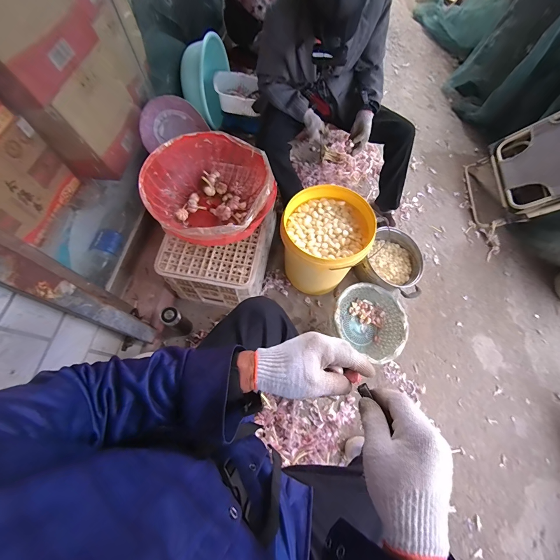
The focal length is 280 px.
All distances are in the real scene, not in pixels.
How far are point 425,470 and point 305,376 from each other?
149 mm

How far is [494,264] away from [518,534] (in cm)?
141.5

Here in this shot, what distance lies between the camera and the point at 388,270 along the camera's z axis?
4.562ft

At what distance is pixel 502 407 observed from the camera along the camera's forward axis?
1417 millimetres

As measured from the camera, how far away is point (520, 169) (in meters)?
1.853

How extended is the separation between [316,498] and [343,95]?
1.503 meters

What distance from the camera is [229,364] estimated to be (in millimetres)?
344

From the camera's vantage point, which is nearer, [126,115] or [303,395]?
[303,395]

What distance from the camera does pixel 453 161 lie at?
2.214 meters

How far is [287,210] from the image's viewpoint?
3.499ft

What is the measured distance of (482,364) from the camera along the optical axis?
1.478 meters

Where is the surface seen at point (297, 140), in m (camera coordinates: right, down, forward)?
(0.121, -0.953, 1.905)

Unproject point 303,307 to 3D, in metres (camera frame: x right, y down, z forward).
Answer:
(0.112, 0.128, 1.319)

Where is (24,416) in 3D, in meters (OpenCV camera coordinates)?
(-0.231, 0.123, 0.251)

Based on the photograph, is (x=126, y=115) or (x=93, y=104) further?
(x=126, y=115)

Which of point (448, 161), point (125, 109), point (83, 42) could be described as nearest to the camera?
point (83, 42)

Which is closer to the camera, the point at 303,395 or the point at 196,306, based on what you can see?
the point at 303,395

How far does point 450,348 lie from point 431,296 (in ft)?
0.949

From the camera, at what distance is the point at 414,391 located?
1308mm

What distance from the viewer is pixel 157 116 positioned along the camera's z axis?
1.218 meters

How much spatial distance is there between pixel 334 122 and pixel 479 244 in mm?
1300

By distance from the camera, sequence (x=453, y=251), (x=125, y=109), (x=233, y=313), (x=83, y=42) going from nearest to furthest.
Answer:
(x=233, y=313) < (x=83, y=42) < (x=125, y=109) < (x=453, y=251)

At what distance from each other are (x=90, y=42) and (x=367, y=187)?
145.9 centimetres
